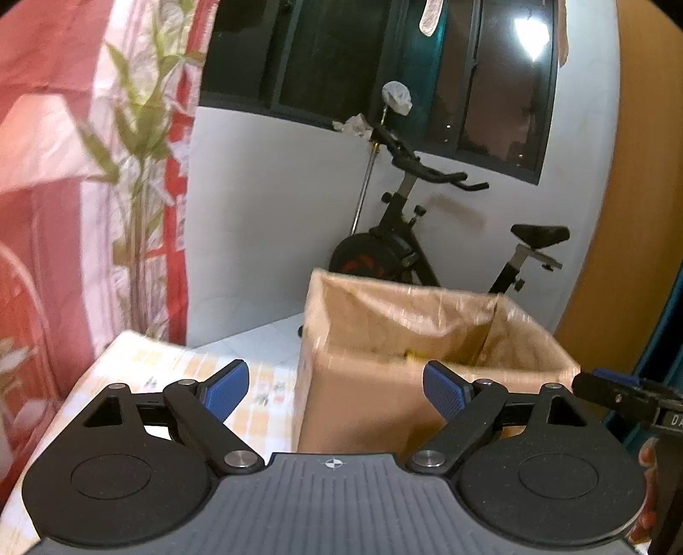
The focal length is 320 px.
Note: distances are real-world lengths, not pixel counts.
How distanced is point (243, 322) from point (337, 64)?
1405 millimetres

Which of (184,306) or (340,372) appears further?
(184,306)

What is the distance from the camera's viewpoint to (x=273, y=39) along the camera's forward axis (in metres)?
1.075

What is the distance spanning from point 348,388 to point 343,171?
4.814 ft

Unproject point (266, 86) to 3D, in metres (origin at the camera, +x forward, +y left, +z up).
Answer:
(1.163, 0.292, 0.893)

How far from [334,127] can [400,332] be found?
4.480 feet

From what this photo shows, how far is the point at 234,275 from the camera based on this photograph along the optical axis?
1.286 metres

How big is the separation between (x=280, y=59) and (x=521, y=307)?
1.525 meters

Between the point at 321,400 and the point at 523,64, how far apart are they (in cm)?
175.1

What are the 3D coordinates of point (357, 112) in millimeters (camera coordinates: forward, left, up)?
(1580, -139, 994)

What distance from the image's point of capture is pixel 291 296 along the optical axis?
1600mm

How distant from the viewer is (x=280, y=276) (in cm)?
149.3

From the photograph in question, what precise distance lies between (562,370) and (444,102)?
65.99 inches

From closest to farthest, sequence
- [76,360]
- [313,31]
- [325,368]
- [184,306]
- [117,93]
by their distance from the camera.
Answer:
[325,368] → [117,93] → [76,360] → [184,306] → [313,31]

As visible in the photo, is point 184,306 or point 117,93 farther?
point 184,306

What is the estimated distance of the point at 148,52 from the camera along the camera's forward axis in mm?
370

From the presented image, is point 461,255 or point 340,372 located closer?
point 340,372

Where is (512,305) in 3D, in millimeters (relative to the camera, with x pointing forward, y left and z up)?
(404, -255, -20)

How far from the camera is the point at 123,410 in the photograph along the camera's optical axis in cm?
7.1

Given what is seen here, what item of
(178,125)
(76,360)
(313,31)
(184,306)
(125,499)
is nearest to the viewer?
(125,499)

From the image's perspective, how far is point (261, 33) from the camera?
40.16 inches

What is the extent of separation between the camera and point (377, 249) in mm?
1419

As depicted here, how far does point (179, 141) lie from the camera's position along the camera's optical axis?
606mm
